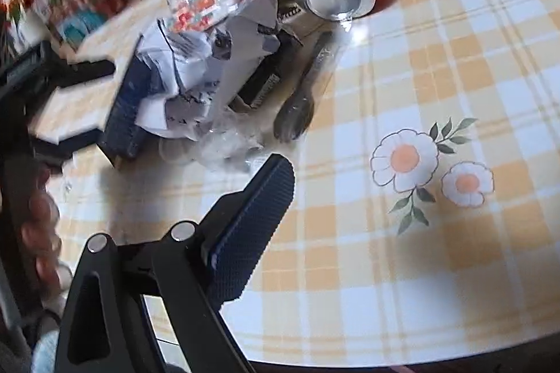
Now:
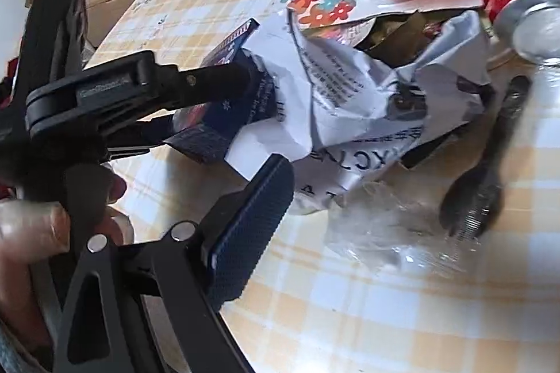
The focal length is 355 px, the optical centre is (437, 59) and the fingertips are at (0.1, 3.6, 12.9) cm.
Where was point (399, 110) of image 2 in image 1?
[219, 49]
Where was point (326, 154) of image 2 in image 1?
[191, 98]
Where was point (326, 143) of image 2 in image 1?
[187, 87]
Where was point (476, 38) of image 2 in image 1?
out of view
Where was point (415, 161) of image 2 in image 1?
[252, 98]
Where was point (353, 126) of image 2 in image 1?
[198, 68]
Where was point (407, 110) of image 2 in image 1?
[224, 47]
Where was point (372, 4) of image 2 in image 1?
[223, 11]
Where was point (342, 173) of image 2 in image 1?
[202, 107]
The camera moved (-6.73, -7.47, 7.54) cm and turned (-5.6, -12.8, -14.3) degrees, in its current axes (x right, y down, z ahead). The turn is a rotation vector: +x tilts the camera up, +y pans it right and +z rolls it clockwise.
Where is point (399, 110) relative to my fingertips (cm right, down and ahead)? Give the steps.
In image 1: (219, 49)
Lens distortion: too large to triangulate
Depth ≈ 14.1 cm
Right of the camera = (x - centre x) · depth / focal length = (399 - 437) · 14.1 / 355 = -1.5 cm
Down from the camera = (y - centre y) · depth / focal length = (110 - 59) · 14.1 / 355 = 2.0 cm
From the fingertips = (right, down, depth) - fingertips = (-1.5, 2.0, 14.1) - (0.1, 3.6, 12.9) = (-1.6, -1.6, 1.2) cm
Between the fingers? no
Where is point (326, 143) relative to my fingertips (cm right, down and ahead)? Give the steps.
In image 1: (187, 87)
Lens distortion: too large to triangulate
Depth ≈ 14.3 cm
Right of the camera ≈ -4.7 cm
Down from the camera ≈ 3.6 cm
From the fingertips = (right, down, depth) - fingertips = (-4.7, 3.6, 14.3) - (0.1, 3.6, 12.9) = (-4.8, 0.0, 1.4) cm
Between the fingers? maybe
